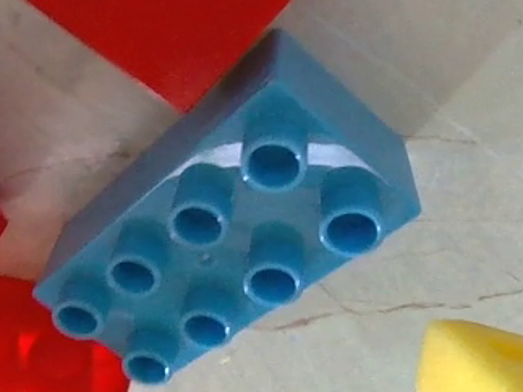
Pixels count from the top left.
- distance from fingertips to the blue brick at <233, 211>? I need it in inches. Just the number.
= 0.9
